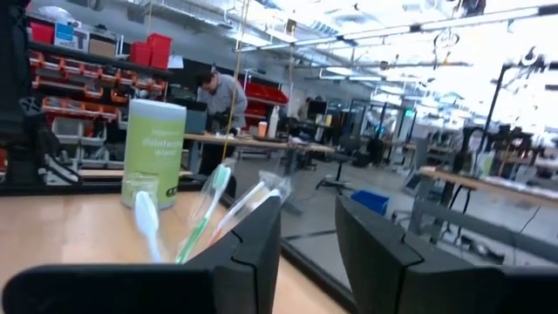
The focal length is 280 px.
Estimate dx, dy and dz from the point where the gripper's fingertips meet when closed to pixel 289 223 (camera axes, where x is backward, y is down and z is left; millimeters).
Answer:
(-2637, 612, -77)

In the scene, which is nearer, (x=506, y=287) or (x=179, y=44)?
(x=506, y=287)

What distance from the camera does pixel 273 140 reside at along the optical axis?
2.821 metres

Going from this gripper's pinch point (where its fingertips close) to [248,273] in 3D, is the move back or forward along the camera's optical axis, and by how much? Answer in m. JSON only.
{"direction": "back", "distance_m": 0.056}

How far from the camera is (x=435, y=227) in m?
2.646

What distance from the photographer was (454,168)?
8.159 ft

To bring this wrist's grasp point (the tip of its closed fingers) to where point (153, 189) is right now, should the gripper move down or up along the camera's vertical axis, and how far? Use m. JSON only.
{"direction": "down", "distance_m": 0.042}

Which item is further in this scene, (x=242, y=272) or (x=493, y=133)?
(x=493, y=133)

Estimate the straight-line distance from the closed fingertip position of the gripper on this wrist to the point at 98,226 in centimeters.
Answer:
48.3

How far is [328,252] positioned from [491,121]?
1917 millimetres

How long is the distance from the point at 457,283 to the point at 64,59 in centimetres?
231.6

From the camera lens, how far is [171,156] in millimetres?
562

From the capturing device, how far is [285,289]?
39.0 centimetres

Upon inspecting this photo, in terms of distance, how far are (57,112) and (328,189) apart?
3.370m

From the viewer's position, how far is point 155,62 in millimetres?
2074

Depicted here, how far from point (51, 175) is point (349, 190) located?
12.967 feet

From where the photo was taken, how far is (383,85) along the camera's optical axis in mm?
5283

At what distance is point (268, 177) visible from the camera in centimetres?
30.3

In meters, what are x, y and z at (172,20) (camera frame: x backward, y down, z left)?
(-4.749, -2.337, 1.824)

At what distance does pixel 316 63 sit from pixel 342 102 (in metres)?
0.902

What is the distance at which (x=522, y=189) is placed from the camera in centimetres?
200.7

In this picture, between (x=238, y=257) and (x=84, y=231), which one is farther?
(x=84, y=231)

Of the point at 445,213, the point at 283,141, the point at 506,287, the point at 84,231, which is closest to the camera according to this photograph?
the point at 506,287

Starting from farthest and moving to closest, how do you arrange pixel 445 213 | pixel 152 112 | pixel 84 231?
pixel 445 213
pixel 152 112
pixel 84 231

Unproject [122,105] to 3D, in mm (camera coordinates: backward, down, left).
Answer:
(-1998, -381, 1120)

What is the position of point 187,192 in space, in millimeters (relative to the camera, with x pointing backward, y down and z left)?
(-700, 83, 231)

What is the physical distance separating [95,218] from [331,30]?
4898 millimetres
